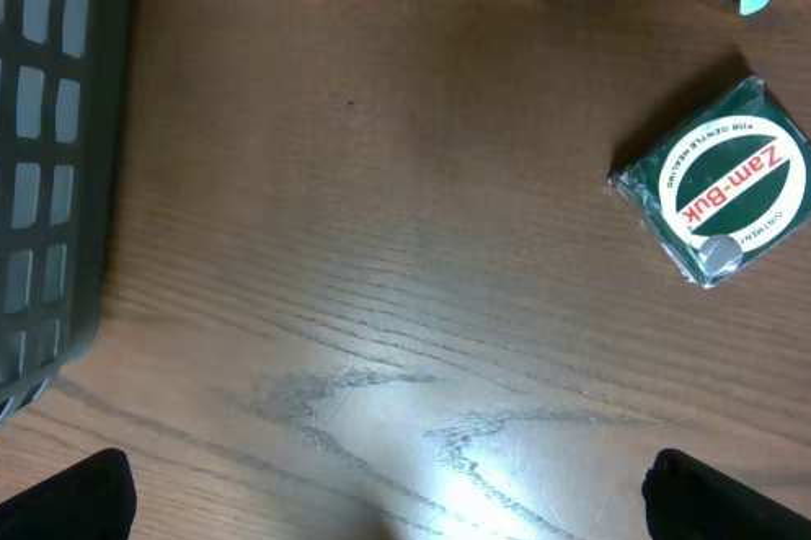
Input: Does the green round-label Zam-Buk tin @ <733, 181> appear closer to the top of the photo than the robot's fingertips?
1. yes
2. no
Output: 1
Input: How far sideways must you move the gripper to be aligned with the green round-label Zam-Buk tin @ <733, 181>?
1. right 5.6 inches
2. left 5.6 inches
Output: 1
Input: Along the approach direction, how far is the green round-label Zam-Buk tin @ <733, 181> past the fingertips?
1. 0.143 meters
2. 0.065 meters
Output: 1
